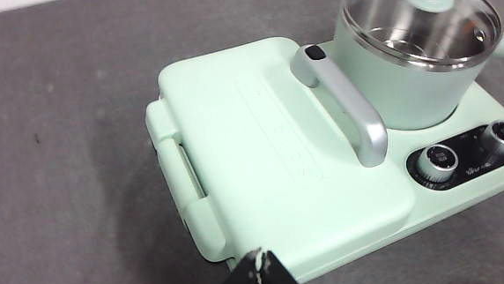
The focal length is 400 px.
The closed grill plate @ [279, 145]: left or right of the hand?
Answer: Right
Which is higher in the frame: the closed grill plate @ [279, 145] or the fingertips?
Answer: The closed grill plate @ [279, 145]
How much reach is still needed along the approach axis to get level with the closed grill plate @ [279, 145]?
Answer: Roughly 24.4 centimeters
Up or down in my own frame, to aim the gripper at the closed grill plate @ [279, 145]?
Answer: Down
